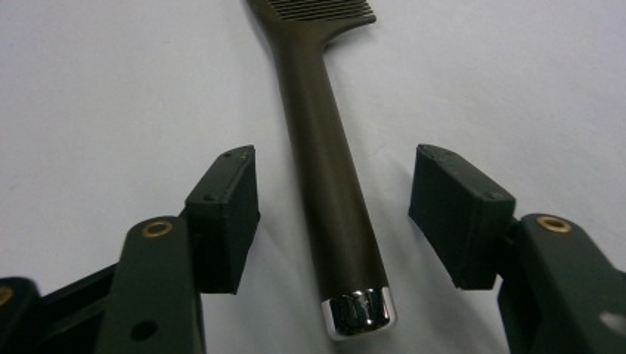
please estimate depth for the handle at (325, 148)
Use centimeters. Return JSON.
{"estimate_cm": 10.1}
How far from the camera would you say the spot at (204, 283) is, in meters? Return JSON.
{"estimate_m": 0.073}
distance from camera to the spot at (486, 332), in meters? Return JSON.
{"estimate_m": 0.086}
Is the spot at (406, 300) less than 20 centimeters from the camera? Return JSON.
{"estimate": true}
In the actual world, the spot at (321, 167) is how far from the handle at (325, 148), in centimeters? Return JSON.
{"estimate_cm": 0.7}
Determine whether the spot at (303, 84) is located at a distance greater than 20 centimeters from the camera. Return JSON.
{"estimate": false}
